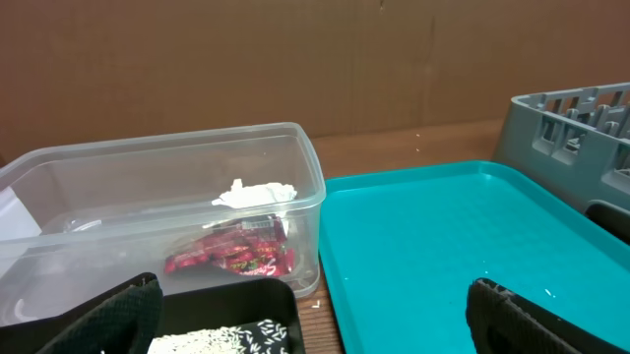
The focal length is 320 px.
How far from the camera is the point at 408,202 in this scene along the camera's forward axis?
1.382ft

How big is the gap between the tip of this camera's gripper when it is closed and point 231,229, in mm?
165

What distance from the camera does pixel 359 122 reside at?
629mm

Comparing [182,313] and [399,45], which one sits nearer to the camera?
[182,313]

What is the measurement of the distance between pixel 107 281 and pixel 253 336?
0.125 m

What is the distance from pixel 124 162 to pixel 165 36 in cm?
24.3

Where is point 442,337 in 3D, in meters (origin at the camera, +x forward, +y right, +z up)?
(0.257, 0.102, -0.130)

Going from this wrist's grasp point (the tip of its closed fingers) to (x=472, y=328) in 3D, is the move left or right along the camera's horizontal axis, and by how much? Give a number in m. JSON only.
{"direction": "right", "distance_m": 0.047}

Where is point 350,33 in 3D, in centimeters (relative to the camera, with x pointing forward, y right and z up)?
(54.6, 6.0, 24.7)

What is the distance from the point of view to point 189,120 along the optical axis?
22.87 inches

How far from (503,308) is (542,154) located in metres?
0.445

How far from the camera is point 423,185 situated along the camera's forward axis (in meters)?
0.455

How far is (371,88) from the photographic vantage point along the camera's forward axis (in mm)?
599

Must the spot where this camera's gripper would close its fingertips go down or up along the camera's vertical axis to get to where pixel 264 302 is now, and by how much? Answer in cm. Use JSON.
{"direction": "down", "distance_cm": 7.1}

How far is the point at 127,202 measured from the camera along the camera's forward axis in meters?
0.409

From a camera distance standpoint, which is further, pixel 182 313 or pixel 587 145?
pixel 587 145

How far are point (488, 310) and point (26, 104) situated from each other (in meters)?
0.719

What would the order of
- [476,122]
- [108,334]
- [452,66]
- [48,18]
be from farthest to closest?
[476,122] → [452,66] → [48,18] → [108,334]

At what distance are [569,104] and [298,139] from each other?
0.455 meters

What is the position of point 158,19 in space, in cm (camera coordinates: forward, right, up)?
(49.5, -24.6, 24.8)

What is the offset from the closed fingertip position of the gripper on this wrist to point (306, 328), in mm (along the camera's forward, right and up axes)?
(175, -7, -95)

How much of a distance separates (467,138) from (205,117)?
48.6 centimetres

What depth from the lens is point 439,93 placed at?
0.628 meters

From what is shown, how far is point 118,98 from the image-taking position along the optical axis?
0.547 m

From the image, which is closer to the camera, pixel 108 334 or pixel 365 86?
pixel 108 334

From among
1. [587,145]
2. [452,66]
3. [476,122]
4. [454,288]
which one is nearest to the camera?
[454,288]

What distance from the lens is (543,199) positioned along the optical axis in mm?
402
